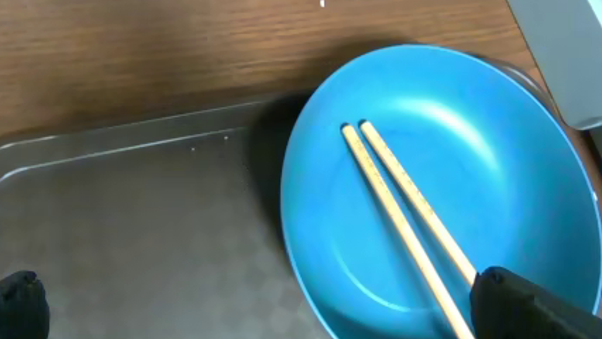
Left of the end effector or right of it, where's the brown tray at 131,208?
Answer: Left.
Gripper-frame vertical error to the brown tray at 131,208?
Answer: Down: 3.3 inches.
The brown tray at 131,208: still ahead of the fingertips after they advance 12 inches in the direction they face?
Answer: No.
